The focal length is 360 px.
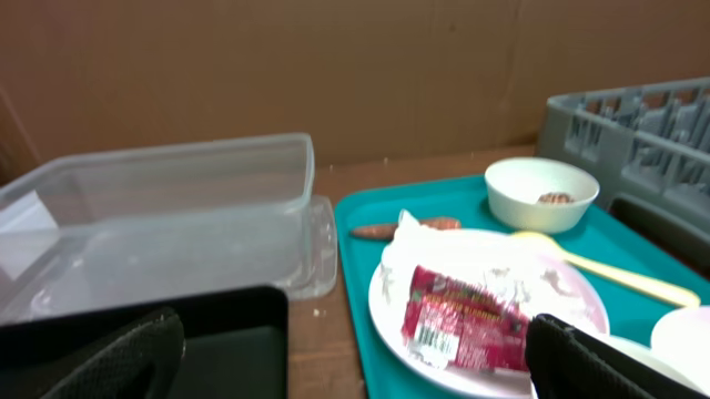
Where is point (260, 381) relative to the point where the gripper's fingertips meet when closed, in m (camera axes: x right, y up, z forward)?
(-0.071, -0.103, 0.175)

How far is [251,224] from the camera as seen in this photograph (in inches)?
11.94

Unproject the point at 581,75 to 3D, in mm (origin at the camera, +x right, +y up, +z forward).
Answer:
(378, 210, 598)

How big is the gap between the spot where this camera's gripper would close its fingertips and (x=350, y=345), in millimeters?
219

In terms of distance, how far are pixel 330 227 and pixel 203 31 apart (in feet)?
1.084

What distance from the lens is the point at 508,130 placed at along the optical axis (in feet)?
2.077

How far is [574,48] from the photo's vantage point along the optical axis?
1.879ft

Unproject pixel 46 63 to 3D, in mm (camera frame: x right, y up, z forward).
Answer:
(-433, 192, 498)

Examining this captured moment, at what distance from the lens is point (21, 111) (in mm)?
525

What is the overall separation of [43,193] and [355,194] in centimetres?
36.1

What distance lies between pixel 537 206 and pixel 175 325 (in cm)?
37.3

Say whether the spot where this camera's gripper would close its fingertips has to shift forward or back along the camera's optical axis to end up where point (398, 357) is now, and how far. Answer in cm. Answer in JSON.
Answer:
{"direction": "forward", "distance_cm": 17.1}

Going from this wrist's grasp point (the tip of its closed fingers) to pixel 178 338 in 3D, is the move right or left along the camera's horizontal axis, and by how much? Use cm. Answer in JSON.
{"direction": "left", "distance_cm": 4.6}

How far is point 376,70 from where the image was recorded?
553 mm

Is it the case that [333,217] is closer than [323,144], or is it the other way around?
[333,217]

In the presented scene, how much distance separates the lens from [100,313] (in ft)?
0.956

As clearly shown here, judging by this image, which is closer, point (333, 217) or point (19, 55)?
point (333, 217)

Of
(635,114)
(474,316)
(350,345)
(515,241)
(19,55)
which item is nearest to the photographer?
(474,316)

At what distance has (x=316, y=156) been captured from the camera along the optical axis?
24.08 inches

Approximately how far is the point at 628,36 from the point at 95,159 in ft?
2.603

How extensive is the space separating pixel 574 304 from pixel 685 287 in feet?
0.360

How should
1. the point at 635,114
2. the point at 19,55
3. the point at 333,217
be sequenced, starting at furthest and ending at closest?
the point at 635,114
the point at 19,55
the point at 333,217

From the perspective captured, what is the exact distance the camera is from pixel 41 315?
34.7 centimetres

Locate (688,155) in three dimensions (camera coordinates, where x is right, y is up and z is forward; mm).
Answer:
(313, 43, 335)

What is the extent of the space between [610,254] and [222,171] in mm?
452

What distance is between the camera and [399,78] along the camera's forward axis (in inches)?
22.17

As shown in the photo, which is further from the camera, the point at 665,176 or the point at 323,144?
the point at 323,144
